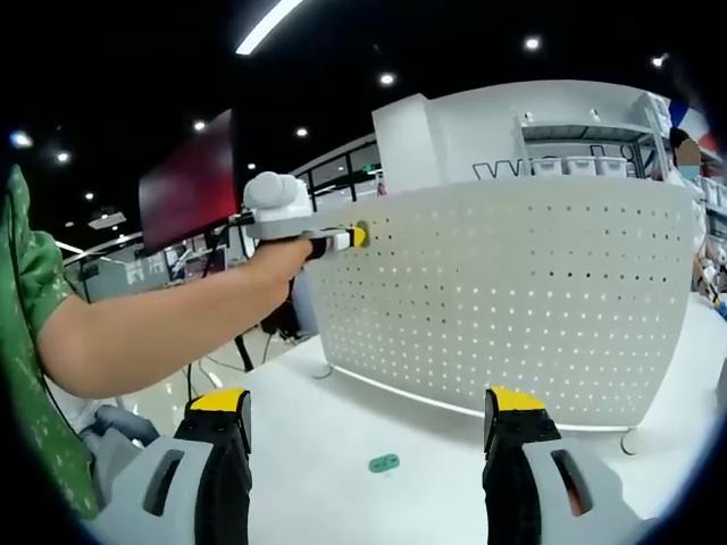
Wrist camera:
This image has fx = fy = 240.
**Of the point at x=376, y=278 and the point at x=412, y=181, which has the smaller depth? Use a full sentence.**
From the camera's viewpoint, the closer of the point at x=376, y=278 and the point at x=412, y=181 is the point at x=376, y=278.

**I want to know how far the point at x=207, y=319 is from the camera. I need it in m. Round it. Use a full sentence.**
Seen from the camera, the point at x=207, y=319 lies at a depth of 0.18 m.

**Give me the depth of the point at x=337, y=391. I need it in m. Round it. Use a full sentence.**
Measured from the camera, the point at x=337, y=391 is 0.48 m away.

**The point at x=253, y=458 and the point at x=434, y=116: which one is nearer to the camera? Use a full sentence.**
Out of the point at x=253, y=458 and the point at x=434, y=116, closest to the camera is the point at x=253, y=458.

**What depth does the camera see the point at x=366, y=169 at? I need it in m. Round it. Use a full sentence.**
The point at x=366, y=169 appears at a camera distance of 3.76 m.

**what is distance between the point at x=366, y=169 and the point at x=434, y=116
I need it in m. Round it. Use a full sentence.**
The point at x=366, y=169 and the point at x=434, y=116 sit about 1.68 m from each other.

